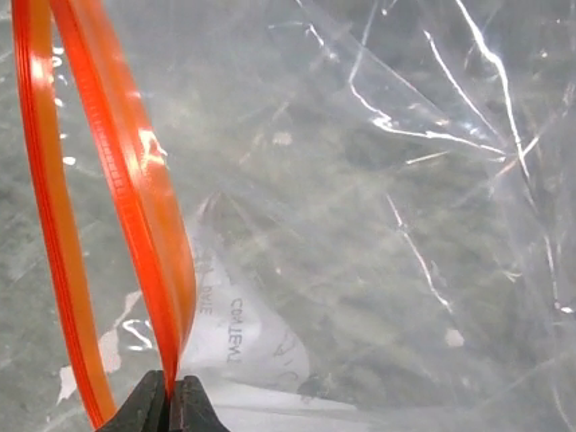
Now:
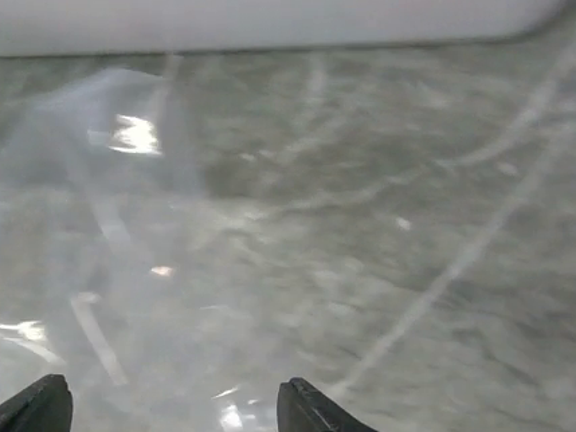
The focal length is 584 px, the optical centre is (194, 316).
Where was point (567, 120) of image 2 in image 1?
out of view
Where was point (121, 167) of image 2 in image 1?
out of view
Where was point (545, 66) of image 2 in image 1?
out of view
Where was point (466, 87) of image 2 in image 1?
out of view
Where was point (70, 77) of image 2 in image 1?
out of view
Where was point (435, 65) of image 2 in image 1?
out of view
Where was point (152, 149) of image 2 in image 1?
out of view
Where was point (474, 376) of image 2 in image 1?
out of view
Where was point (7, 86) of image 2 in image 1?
out of view
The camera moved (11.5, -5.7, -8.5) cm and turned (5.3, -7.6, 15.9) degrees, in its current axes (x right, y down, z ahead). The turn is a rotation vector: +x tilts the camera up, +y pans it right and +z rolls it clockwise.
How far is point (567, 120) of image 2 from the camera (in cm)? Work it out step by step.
Match in image 1: out of view, so can't triangulate
Estimated depth: about 27.5 cm
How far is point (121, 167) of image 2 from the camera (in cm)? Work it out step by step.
Match in image 1: out of view, so can't triangulate
Estimated depth: about 35.4 cm
